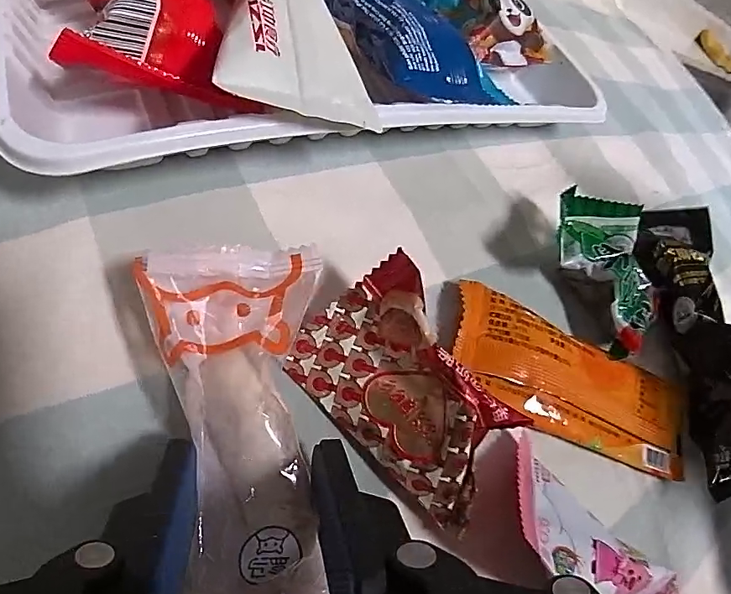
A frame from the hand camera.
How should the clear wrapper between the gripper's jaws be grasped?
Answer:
Gently, without crushing its contents
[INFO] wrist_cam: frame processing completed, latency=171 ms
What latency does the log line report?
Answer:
171 ms
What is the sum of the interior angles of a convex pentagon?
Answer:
The interior angles of a convex pentagon sum to 540 degrees.
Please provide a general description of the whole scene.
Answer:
Several colourful wrapped items lie on a pale checked cloth, and more packets rest in a container at the top of the view. Dark gripper jaws at the bottom are positioned on either side of a clear wrapper with an orange cartoon outline.
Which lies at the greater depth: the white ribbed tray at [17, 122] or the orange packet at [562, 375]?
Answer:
In terms of distance to the camera, between the white ribbed tray at [17, 122] and the orange packet at [562, 375] the larger belongs to the orange packet.
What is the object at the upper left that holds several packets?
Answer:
A white tray
